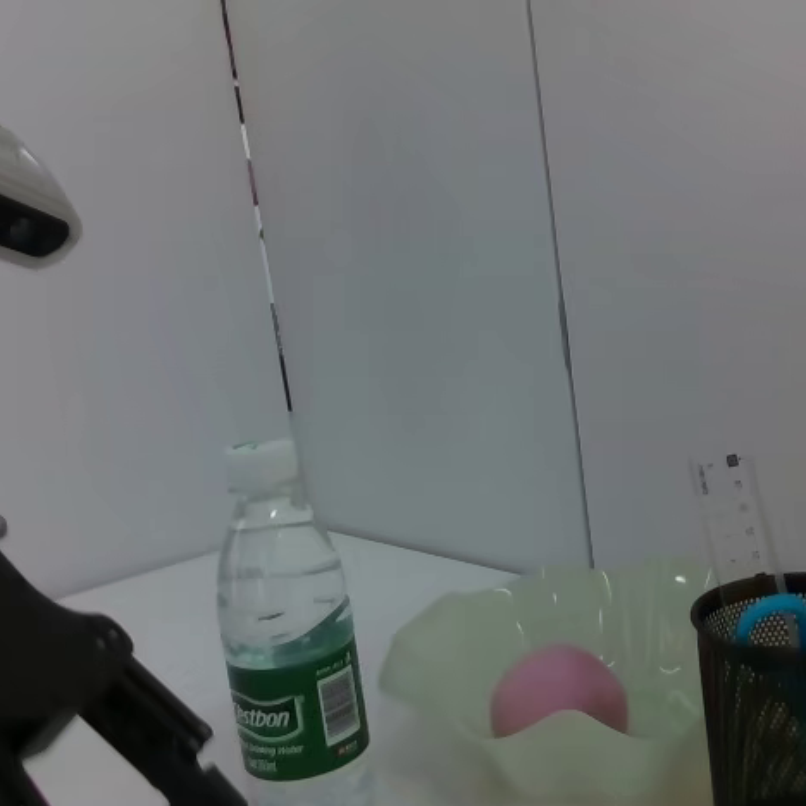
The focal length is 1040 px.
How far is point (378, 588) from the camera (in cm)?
83.5
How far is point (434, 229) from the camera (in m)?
0.812
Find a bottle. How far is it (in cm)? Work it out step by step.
Pixel: (291, 655)
Opposite edges: (223, 646), (354, 626)
Size in pixels = √((354 - 223)² + (646 - 626)²) = 133 px
Actual size ≈ 5.9 cm
Depth = focal length · actual size / size in pixels = 1040 · 5.9 / 133 = 46.1 cm
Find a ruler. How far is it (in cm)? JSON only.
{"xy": [736, 519], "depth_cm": 43.3}
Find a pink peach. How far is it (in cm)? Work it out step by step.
Pixel: (560, 691)
Opposite edges: (493, 692), (622, 686)
Size in pixels = √((622 - 493)² + (692 - 686)²) = 129 px
Actual size ≈ 6.3 cm
Depth = focal length · actual size / size in pixels = 1040 · 6.3 / 129 = 50.8 cm
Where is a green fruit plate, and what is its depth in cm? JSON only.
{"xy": [446, 643], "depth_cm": 57.0}
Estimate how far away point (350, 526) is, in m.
1.016
